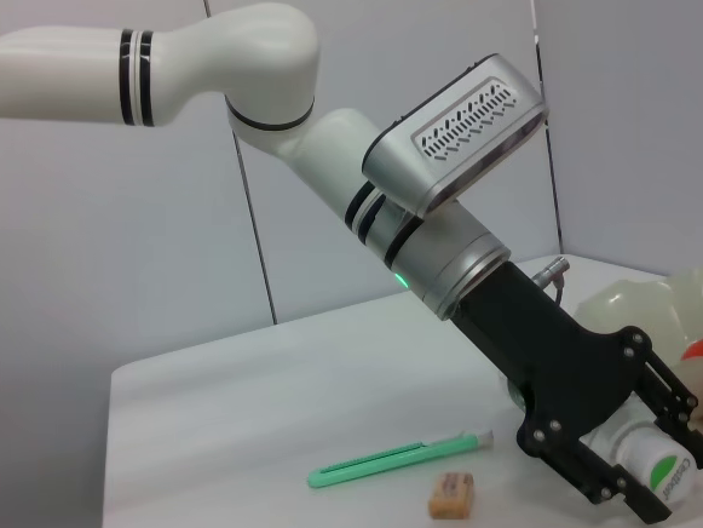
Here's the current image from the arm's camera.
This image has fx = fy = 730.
80 centimetres: is pixel <457, 138> farther than that from the camera?
(A) Yes
(B) No
B
Is distance camera to the green label at <662, 471> smaller than 23 centimetres?
(A) Yes
(B) No
B
Measure how far the green label at <662, 471> and pixel <343, 382> are from each other.
(A) 23.2 centimetres
(B) 34.1 centimetres
B
Pixel <663, 281> closer than pixel <362, 300>?
(A) No
(B) Yes
B
